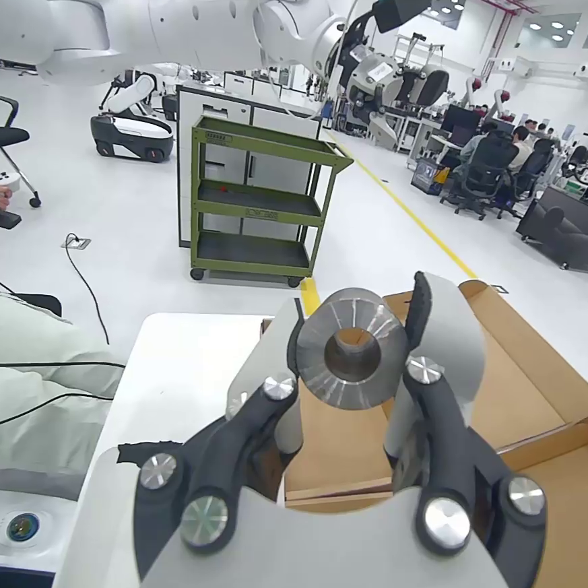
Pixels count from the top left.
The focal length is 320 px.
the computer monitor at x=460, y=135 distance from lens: 3629 mm
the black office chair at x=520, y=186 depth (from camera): 3724 mm
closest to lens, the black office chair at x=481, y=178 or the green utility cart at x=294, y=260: the green utility cart
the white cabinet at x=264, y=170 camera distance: 1727 mm
